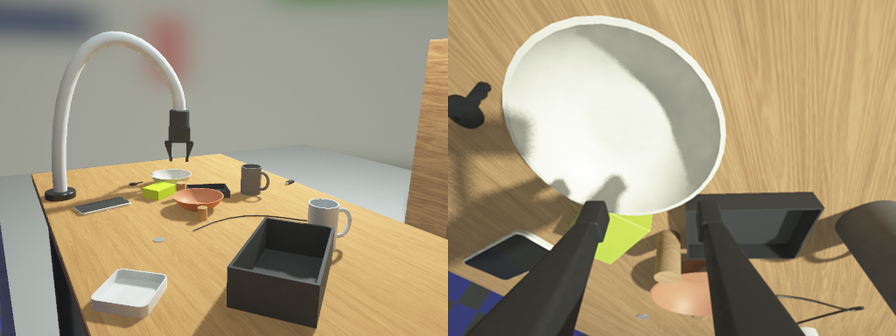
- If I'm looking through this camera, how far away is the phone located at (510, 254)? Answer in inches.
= 11.2
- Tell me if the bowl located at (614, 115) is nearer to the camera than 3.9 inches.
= no
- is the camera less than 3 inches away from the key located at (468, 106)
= no
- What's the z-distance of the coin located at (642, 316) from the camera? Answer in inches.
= 17.3
